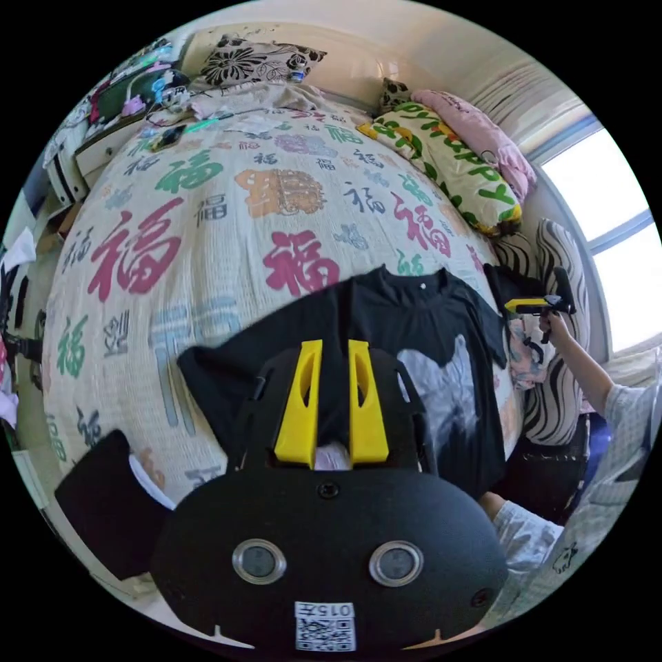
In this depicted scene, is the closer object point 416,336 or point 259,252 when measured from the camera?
point 259,252

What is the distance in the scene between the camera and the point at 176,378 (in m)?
0.21

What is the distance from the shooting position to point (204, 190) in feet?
0.88

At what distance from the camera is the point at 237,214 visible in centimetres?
27.7

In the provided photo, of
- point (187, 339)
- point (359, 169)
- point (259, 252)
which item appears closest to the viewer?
point (187, 339)

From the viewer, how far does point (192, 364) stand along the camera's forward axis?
21.5cm

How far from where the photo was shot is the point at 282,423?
0.07 m

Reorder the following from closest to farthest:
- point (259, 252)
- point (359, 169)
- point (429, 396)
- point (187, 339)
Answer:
point (187, 339) → point (259, 252) → point (429, 396) → point (359, 169)

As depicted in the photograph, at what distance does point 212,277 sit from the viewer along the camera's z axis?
24.4 centimetres

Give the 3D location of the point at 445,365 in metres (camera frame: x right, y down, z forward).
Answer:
(0.247, 0.062, 0.382)

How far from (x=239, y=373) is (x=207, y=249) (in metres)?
0.20

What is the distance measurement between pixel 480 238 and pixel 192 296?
116.7cm

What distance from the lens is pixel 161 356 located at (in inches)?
7.94

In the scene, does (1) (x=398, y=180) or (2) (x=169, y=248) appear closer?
(2) (x=169, y=248)

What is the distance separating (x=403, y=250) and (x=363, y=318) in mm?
230

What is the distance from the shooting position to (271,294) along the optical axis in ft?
0.92

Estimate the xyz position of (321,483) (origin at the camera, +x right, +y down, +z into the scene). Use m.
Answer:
(-0.003, 0.043, 0.048)

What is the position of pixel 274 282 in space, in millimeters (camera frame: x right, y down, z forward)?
(-91, -86, 288)

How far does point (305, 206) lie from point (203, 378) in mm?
370

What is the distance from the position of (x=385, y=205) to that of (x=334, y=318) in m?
0.39

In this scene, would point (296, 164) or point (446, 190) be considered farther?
point (446, 190)

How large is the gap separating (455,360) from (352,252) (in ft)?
1.09

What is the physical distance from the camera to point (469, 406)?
0.40 m
